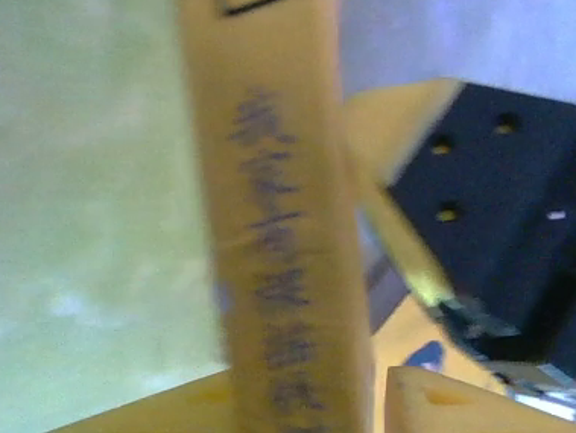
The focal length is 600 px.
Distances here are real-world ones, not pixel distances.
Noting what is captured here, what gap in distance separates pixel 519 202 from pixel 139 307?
0.094m

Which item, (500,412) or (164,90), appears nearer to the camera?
(500,412)

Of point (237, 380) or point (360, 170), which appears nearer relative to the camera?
point (237, 380)

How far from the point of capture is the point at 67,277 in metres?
0.129

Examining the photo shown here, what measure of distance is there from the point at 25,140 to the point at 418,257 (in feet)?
0.299

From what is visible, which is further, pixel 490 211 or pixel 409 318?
pixel 409 318

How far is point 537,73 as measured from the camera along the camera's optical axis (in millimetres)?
365

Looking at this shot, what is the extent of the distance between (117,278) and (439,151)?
0.274 ft

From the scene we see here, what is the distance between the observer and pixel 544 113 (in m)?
0.146

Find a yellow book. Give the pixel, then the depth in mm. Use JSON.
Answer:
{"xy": [268, 187], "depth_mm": 49}

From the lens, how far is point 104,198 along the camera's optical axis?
0.133 meters

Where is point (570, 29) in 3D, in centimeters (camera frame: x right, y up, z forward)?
(20.8, 13.7, 41.7)

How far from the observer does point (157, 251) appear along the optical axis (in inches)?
5.78

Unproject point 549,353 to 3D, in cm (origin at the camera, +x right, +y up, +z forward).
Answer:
(5.5, -2.9, 12.5)

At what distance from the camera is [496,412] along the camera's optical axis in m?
0.074

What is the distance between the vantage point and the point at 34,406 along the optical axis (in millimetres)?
128

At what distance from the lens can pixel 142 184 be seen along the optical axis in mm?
140

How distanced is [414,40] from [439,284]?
0.415ft
